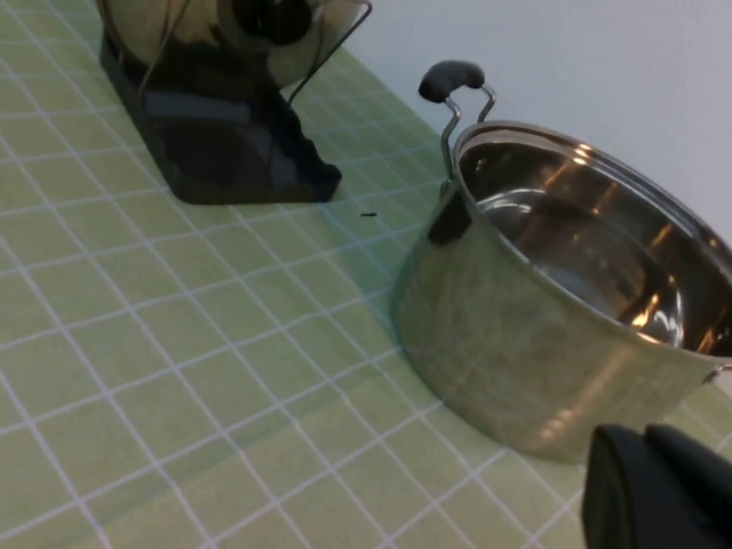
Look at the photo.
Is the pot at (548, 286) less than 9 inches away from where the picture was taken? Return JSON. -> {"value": false}
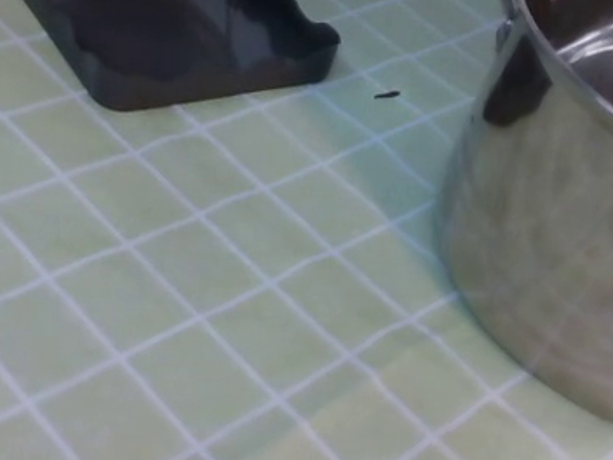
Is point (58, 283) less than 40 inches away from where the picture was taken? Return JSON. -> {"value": true}
